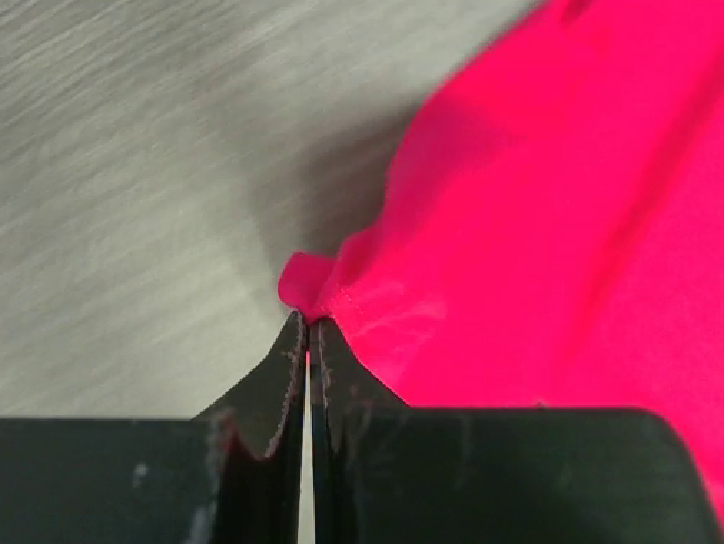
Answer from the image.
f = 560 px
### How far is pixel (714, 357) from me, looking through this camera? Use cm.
roughly 28.8 centimeters

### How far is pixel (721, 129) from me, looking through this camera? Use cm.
roughly 24.1 centimeters

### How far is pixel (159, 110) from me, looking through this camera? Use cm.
roughly 22.6 centimeters

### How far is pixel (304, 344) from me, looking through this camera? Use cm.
roughly 13.3 centimeters

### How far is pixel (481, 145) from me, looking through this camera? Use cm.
roughly 23.6 centimeters

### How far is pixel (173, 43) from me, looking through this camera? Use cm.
roughly 21.7 centimeters

